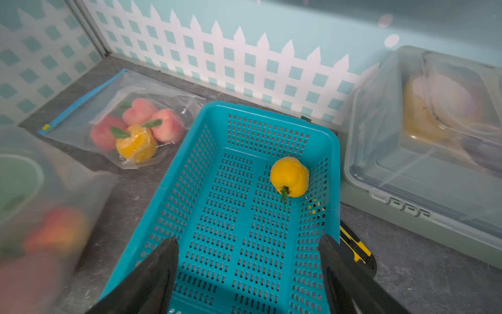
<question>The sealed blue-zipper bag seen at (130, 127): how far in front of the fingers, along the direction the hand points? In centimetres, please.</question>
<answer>around 28.5cm</answer>
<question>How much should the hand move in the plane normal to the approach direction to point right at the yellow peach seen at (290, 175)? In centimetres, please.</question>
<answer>7.8cm right; 9.3cm down</answer>
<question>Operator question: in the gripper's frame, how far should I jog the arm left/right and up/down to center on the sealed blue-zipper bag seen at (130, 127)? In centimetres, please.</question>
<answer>24.8cm left; 3.4cm down</answer>
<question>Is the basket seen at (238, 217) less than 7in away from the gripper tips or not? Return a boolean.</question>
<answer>false</answer>
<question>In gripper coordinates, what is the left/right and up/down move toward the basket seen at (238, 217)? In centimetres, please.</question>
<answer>1.9cm left; 17.4cm down</answer>
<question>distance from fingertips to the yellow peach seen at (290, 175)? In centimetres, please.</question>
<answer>around 24.2cm</answer>
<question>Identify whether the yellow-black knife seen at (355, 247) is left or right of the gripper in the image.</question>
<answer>right</answer>
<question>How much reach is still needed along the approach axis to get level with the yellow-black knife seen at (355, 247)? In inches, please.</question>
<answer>around 5.8in</answer>
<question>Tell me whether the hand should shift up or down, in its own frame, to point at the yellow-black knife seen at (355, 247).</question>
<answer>down</answer>
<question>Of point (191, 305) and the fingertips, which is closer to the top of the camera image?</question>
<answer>the fingertips</answer>
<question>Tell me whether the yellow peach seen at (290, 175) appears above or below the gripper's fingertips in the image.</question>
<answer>above</answer>
